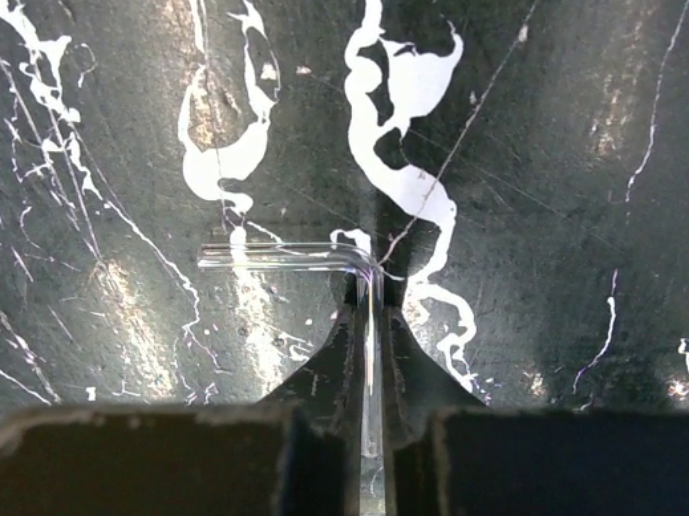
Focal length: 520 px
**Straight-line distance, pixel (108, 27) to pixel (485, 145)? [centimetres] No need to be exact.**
I'd say 8 centimetres.

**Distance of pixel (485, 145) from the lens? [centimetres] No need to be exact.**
It's about 11 centimetres away.

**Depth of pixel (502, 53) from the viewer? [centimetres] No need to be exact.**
That's 10 centimetres.

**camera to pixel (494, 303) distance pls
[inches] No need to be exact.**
The camera is 6 inches from pixel (494, 303).

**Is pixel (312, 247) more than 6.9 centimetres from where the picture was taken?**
Yes.

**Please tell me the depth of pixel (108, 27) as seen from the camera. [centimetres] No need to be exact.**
10 centimetres.

